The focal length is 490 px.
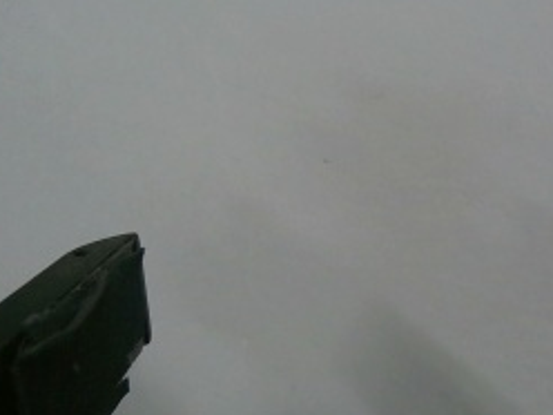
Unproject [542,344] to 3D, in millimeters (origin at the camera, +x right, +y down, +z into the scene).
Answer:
(84, 43, 143)

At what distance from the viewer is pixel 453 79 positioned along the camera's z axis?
0.196 metres

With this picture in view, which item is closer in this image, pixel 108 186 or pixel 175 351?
pixel 175 351

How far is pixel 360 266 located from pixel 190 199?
0.224ft

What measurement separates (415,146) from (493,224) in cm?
4.2

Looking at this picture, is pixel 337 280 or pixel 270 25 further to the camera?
pixel 270 25

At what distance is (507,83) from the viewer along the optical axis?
191mm

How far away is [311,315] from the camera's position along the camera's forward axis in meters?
0.159

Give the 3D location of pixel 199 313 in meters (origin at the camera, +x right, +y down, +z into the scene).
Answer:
(-0.025, 0.036, 0.165)

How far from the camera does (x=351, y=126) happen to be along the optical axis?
192 millimetres

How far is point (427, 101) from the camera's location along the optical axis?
0.631ft

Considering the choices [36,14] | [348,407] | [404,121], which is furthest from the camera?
[36,14]

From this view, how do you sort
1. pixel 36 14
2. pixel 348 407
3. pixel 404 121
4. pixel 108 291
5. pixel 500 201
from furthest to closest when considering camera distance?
pixel 36 14 > pixel 404 121 > pixel 500 201 > pixel 348 407 > pixel 108 291

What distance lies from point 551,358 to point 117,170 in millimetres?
169

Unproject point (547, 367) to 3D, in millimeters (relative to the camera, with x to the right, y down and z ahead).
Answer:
(84, 50, 140)

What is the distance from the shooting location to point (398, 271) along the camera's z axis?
0.161m

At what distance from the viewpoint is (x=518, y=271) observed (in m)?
0.154

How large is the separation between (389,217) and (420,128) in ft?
0.136

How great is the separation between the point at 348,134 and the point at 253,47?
0.065m

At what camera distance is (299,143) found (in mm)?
191

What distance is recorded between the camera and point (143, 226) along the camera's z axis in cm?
18.4

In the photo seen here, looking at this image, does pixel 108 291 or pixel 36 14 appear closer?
pixel 108 291

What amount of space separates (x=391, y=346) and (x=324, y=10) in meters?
0.156
